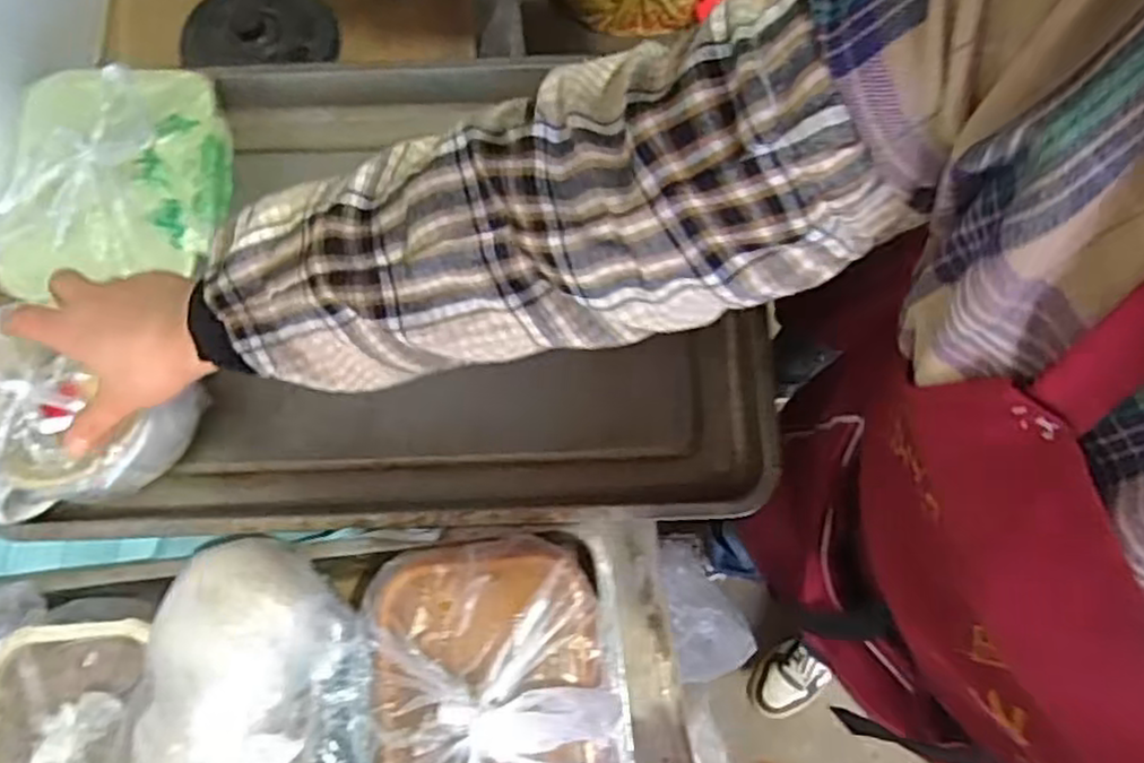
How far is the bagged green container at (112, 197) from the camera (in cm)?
57.9
